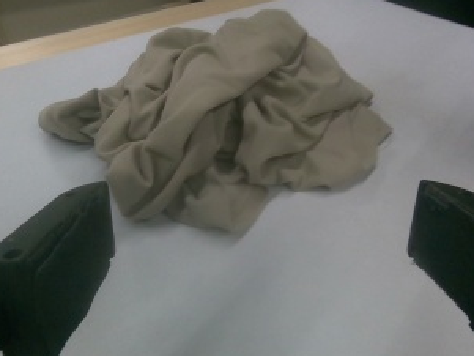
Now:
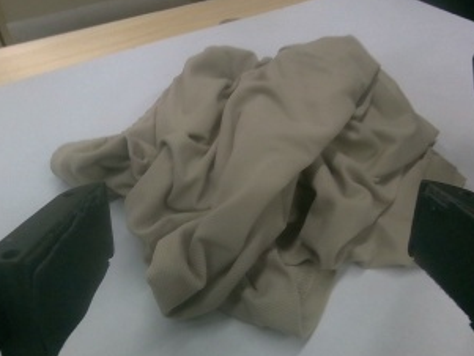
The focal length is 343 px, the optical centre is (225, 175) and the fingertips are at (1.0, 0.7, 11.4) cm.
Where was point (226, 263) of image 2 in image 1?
[170, 171]
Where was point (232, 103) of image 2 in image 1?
[180, 60]
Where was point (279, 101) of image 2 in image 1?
[216, 56]
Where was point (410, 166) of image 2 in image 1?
[337, 113]
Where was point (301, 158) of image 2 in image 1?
[227, 90]
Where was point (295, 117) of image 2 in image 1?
[228, 66]
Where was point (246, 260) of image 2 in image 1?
[185, 169]
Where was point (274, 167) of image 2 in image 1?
[204, 95]
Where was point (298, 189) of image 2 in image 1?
[234, 124]
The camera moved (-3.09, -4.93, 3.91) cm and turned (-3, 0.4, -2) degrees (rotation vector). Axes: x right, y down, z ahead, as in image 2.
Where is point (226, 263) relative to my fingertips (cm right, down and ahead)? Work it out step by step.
Match in image 1: (170, 171)
Lens distortion: small
Corrected for the turn = (170, 171) rotated by (3, -0.4, 2) degrees = (168, 151)
Parallax in y = 151 − 263 = -112 px
Pixels from centre = 151 − 175 = -24 px
Depth = (focal length × move down − pixels from centre × move ahead) ÷ parallax = (343 × (-4.93) − (-24) × 3.91) ÷ (-112) = (-1690.99 − (-93.84)) ÷ (-112) = -1597.15 ÷ (-112) = 14.3 cm
Right of the camera = (x − centre x) × depth ÷ focal length = (226 − 225) × 14.3 ÷ 343 = 0.0 cm
Down from the camera = (y − centre y) × depth ÷ focal length = (263 − 175) × 14.3 ÷ 343 = 3.7 cm
Offset = (right, down, depth) − fingertips = (0.0, 3.7, 14.3) − (1.0, 0.7, 11.4) = (-1.0, 3.0, 2.9) cm
Between the fingers? no
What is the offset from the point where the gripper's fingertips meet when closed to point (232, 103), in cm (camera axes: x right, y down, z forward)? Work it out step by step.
Match in image 1: (180, 60)
Lens distortion: small
Corrected for the turn = (180, 60) rotated by (3, -0.4, 2) degrees = (181, 38)
Parallax in y = 38 − 103 = -65 px
Pixels from centre = 38 − 175 = -137 px
Depth = (focal length × move down − pixels from centre × move ahead) ÷ parallax = (343 × (-4.93) − (-137) × 3.91) ÷ (-65) = (-1690.99 − (-535.67)) ÷ (-65) = -1155.32 ÷ (-65) = 17.8 cm
Right of the camera = (x − centre x) × depth ÷ focal length = (232 − 225) × 17.8 ÷ 343 = 0.4 cm
Down from the camera = (y − centre y) × depth ÷ focal length = (103 − 175) × 17.8 ÷ 343 = -3.7 cm
Offset = (right, down, depth) − fingertips = (0.4, -3.7, 17.8) − (1.0, 0.7, 11.4) = (-0.6, -4.4, 6.4) cm
Between the fingers? no
